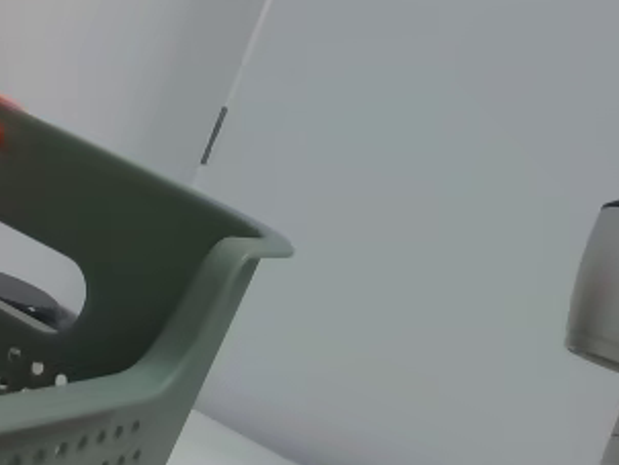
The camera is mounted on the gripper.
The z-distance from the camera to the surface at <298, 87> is 85 cm.
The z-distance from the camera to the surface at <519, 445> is 82 cm.
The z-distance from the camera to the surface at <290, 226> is 86 cm.
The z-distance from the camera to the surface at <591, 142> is 81 cm.
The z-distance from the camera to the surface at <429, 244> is 83 cm.
